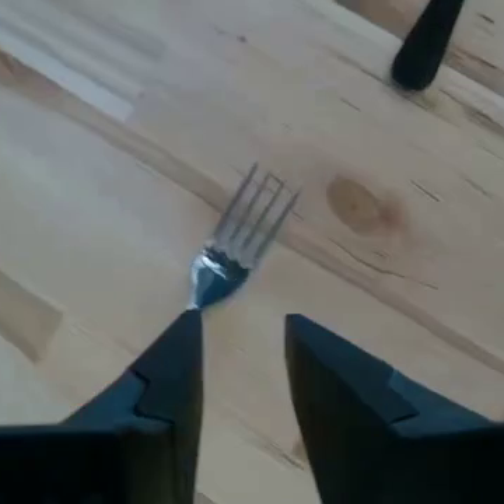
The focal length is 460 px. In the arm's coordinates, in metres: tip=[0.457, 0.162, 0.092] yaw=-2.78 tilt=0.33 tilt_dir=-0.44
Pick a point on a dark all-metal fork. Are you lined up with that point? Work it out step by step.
Dark all-metal fork: pixel (228, 258)
Where the gripper would land: (286, 269)
Gap right in the image ≈ -0.025 m
Gap up in the image ≈ 0.004 m
Image right, in the arm's axes = (cos(yaw), sin(yaw)) = (cos(-2.78), sin(-2.78)) = (-0.935, -0.354)
Image up, in the arm's axes = (-sin(yaw), cos(yaw)) = (0.354, -0.935)
Move = gap right * image right + gap up * image up = -0.025 * (-0.935, -0.354) + 0.004 * (0.354, -0.935) = (0.025, 0.005) m
Target = tip + move = (0.457, 0.162) + (0.025, 0.005) = (0.482, 0.167) m
Length of the move = sqrt(0.025^2 + 0.005^2) = 0.025 m
Lined up (within 0.02 m)? 0.025 >= 0.02, so no
